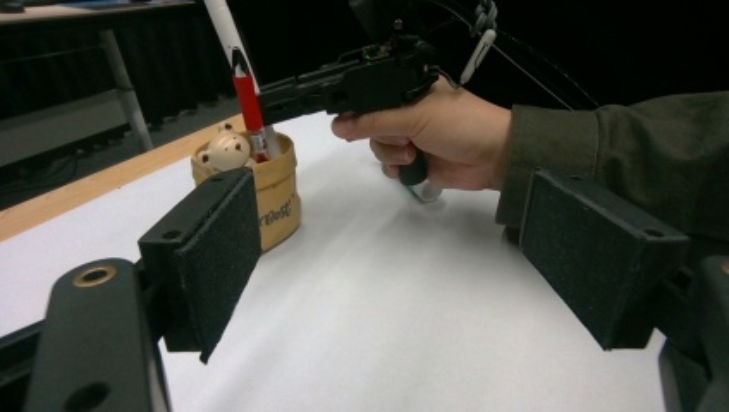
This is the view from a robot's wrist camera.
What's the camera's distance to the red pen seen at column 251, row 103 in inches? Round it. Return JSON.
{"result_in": 9}
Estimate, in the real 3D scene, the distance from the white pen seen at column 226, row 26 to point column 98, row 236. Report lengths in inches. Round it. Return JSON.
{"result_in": 9}
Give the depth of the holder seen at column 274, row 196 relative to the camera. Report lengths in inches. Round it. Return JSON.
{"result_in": 11}
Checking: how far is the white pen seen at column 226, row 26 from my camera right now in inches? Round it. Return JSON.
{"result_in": 9}
